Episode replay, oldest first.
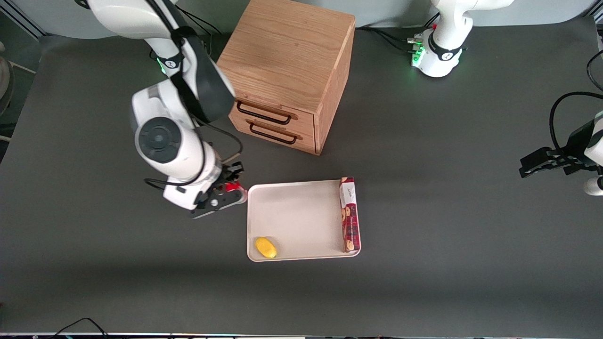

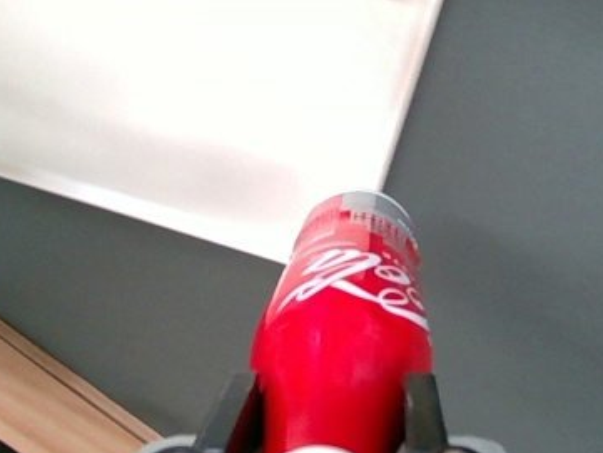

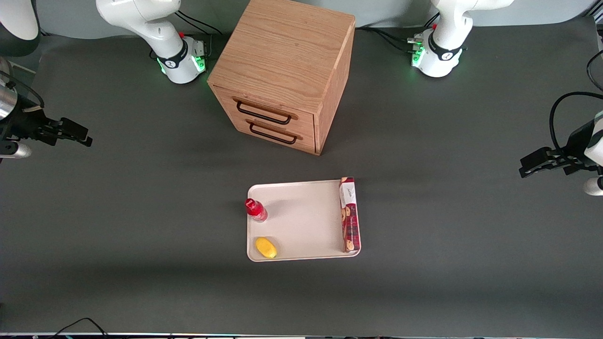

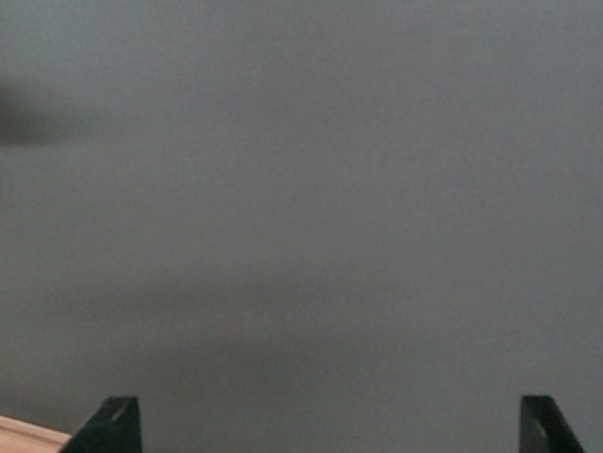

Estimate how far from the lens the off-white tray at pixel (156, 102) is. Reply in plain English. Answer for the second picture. Seen from the camera, the off-white tray at pixel (156, 102) lies at a depth of 42 centimeters.
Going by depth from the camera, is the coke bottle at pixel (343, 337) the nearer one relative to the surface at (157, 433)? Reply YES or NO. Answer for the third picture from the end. YES
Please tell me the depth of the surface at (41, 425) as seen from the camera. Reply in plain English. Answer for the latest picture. The distance between the lens and the surface at (41, 425) is 64 centimeters.
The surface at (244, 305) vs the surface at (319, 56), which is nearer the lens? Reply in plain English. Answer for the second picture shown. Between the surface at (244, 305) and the surface at (319, 56), the one closer to the camera is the surface at (319, 56).
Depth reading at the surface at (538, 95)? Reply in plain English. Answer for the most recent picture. The camera is separated from the surface at (538, 95) by 51 centimeters.
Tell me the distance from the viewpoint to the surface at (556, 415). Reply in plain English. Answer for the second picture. Along the camera's viewing axis, the surface at (556, 415) is 45 centimeters out.
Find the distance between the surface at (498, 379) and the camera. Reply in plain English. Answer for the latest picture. The estimated depth of the surface at (498, 379) from the camera is 57 centimeters.
